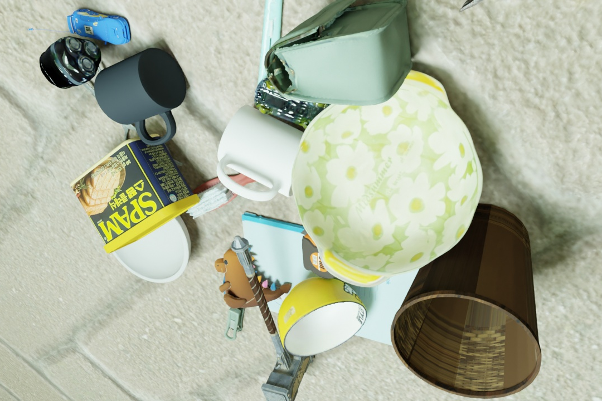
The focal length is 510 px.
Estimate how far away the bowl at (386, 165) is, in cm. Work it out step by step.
Edge pixels: (301, 219), (474, 144)
Physical span ≈ 19.5 cm
Apparent span = √((474 − 301)² + (219 − 144)²) = 189 px
Depth = focal length × physical span / apparent span = 510 × 19.5 / 189 = 52.6 cm
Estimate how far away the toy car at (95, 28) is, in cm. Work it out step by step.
Edge pixels: (67, 20), (130, 33)
Physical span ≈ 7.5 cm
Apparent span = √((130 − 67)² + (33 − 20)²) = 64 px
Depth = focal length × physical span / apparent span = 510 × 7.5 / 64 = 59.8 cm
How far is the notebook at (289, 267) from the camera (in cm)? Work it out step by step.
Edge pixels: (241, 217), (413, 279)
Physical span ≈ 25.6 cm
Apparent span = √((413 − 241)² + (279 − 217)²) = 183 px
Depth = focal length × physical span / apparent span = 510 × 25.6 / 183 = 71.3 cm
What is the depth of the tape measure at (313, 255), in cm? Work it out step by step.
Edge pixels: (302, 231), (330, 278)
Physical span ≈ 7.0 cm
Apparent span = √((330 − 302)² + (278 − 231)²) = 55 px
Depth = focal length × physical span / apparent span = 510 × 7.0 / 55 = 64.9 cm
